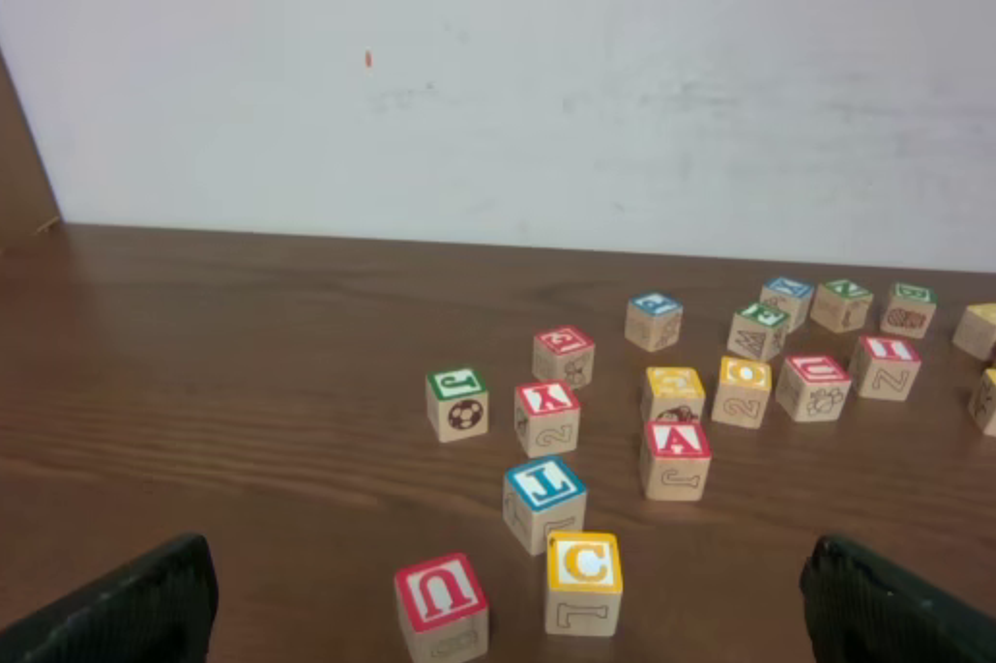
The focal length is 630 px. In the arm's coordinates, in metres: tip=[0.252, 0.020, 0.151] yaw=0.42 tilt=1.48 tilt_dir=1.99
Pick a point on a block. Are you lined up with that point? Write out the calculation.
Block: pixel (443, 602)
Where the gripper would land if lowered straight down: below the image
Offset right in the image ~ -0.020 m
Offset up in the image ~ 0.093 m
Image right, in the arm's axes = (cos(yaw), sin(yaw)) = (cos(0.42), sin(0.42)) = (0.913, 0.408)
Image up, in the arm's axes = (-sin(yaw), cos(yaw)) = (-0.408, 0.913)
Move = offset right * image right + offset up * image up = -0.020 * (0.913, 0.408) + 0.093 * (-0.408, 0.913) = (-0.056, 0.077) m
Goal = tip + move = (0.252, 0.020) + (-0.056, 0.077) = (0.196, 0.097) m
Distance to move = sqrt((-0.056)**2 + 0.077**2) = 0.095 m
Lined up (within 0.02 m)? 0.095 >= 0.02, so no
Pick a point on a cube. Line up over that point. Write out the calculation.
Cube: pixel (542, 490)
Where the gripper would land if lowered straight down: below the image
Offset right in the image ~ 0.021 m
Offset up in the image ~ 0.155 m
Image right, in the arm's axes = (cos(yaw), sin(yaw)) = (cos(0.42), sin(0.42)) = (0.913, 0.408)
Image up, in the arm's axes = (-sin(yaw), cos(yaw)) = (-0.408, 0.913)
Move = offset right * image right + offset up * image up = 0.021 * (0.913, 0.408) + 0.155 * (-0.408, 0.913) = (-0.044, 0.150) m
Goal = tip + move = (0.252, 0.020) + (-0.044, 0.150) = (0.208, 0.170) m
Distance to move = sqrt((-0.044)**2 + 0.150**2) = 0.156 m
Lined up to begin with (within 0.02 m)? 0.156 >= 0.02, so no
